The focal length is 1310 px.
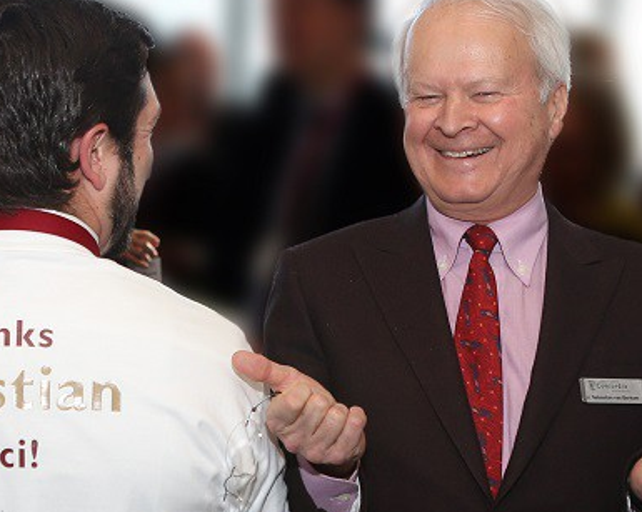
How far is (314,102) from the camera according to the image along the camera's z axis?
362cm

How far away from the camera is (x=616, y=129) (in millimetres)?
3125

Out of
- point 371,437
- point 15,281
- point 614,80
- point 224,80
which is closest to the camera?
point 15,281

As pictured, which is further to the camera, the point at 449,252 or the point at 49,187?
the point at 449,252

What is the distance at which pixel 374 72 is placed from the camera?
341cm

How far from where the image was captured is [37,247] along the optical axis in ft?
5.30

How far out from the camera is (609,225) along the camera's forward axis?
3.16 meters

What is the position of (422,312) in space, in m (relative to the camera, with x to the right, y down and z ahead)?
(0.15, 0.08, 1.95)

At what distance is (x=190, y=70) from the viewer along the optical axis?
4.18m

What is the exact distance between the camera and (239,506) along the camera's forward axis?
165 cm

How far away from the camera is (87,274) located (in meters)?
1.61

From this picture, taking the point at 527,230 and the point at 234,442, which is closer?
the point at 234,442

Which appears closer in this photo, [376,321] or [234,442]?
[234,442]

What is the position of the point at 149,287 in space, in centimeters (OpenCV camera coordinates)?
(-22, 4, 165)

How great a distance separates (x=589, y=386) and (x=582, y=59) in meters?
1.79

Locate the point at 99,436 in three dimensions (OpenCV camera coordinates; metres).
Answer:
(-0.26, 0.21, 1.52)

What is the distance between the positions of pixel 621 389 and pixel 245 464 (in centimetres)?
61

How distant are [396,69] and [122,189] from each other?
0.61 meters

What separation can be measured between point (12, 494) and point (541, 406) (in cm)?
76

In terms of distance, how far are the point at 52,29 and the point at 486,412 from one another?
81 cm

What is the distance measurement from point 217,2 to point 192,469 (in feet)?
10.2

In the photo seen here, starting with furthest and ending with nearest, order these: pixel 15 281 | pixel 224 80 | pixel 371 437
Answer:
pixel 224 80 > pixel 371 437 > pixel 15 281

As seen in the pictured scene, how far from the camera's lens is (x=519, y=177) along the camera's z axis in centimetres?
205
